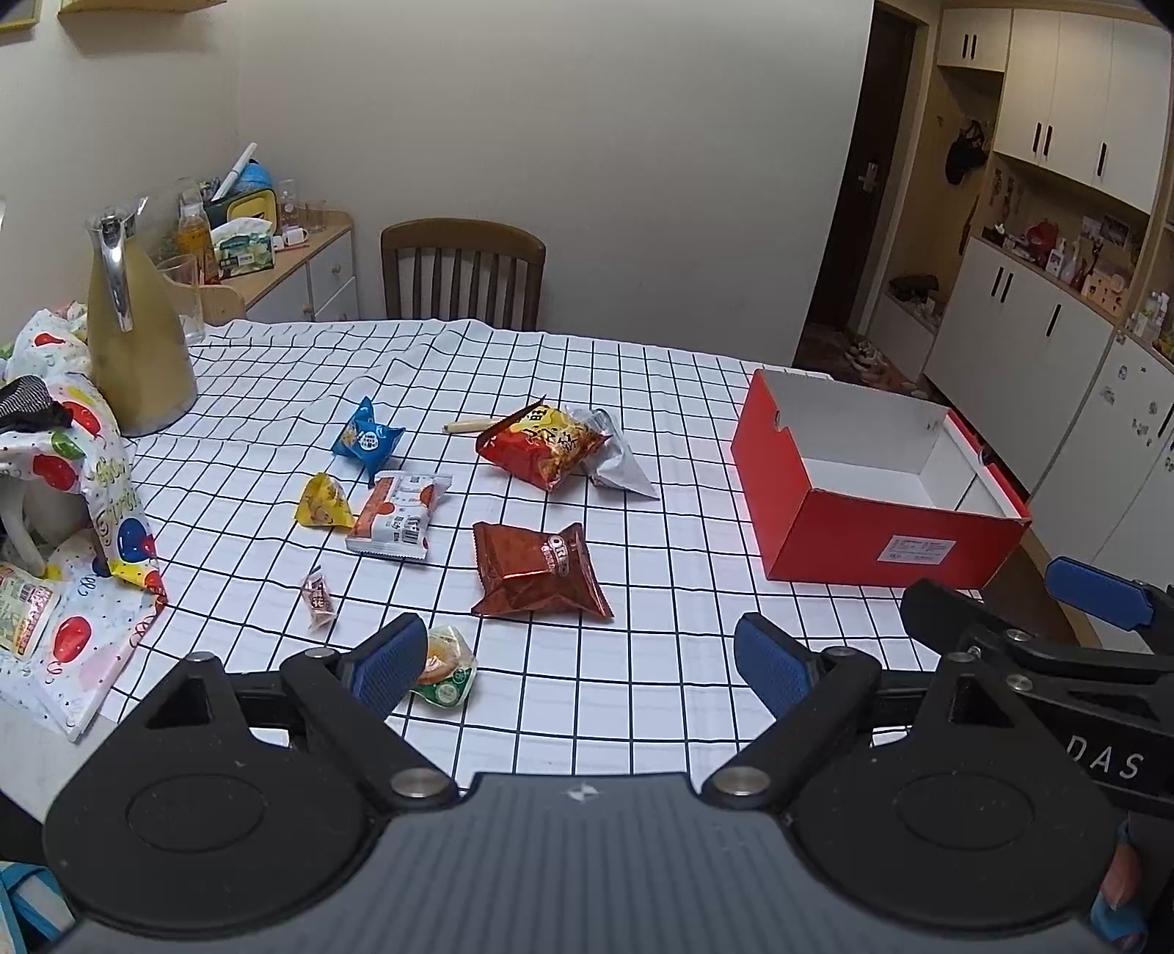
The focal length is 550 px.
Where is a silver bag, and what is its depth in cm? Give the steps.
Position in the image: (617, 456)
Edge pixels: (584, 470), (628, 445)
Size in the image = √((628 − 584)² + (470 − 445)²) = 51 px
True size ≈ 5.2 cm
Distance = focal length × true size / size in the image = 550 × 5.2 / 51 = 56.1 cm
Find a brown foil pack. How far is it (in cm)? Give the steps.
Position in the image: (540, 569)
Edge pixels: (478, 571), (593, 571)
Size in the image = 593 − 478 = 115 px
True size ≈ 9.2 cm
Distance = focal length × true size / size in the image = 550 × 9.2 / 115 = 44.0 cm
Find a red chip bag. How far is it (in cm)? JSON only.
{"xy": [540, 445], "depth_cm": 51.8}
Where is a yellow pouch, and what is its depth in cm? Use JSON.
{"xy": [325, 503], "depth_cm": 45.5}
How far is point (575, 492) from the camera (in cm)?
55.4
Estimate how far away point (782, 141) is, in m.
1.161
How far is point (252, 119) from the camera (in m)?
1.023
